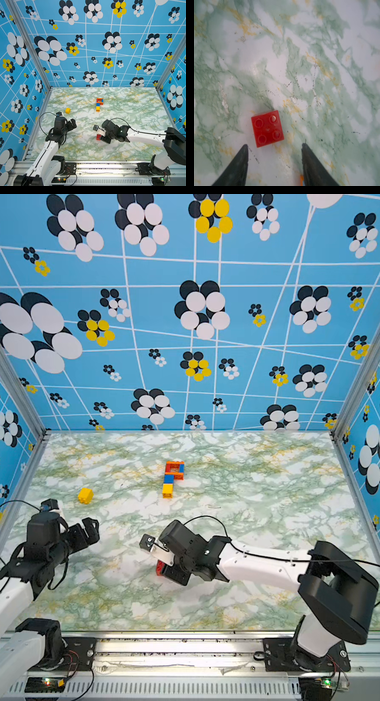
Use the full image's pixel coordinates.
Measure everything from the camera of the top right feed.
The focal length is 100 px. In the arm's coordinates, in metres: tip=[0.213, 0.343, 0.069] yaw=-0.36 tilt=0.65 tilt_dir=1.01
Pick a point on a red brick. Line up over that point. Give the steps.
Red brick: pixel (267, 127)
Spot straight below the gripper: (273, 143)
Offset right in the image ≈ -0.008 m
Offset up in the image ≈ 0.015 m
Image right, in the arm's axes = (cos(yaw), sin(yaw)) = (cos(-0.36), sin(-0.36)) = (0.936, -0.352)
Image up, in the arm's axes = (-sin(yaw), cos(yaw)) = (0.352, 0.936)
Move = offset right * image right + offset up * image up = -0.008 * (0.936, -0.352) + 0.015 * (0.352, 0.936) = (-0.002, 0.017) m
New position = tip + move = (0.213, 0.343) + (-0.002, 0.017) = (0.211, 0.360) m
Length of the move = sqrt((-0.002)^2 + 0.017^2) = 0.017 m
Already lined up (within 0.02 m)? 0.017 < 0.02, so yes
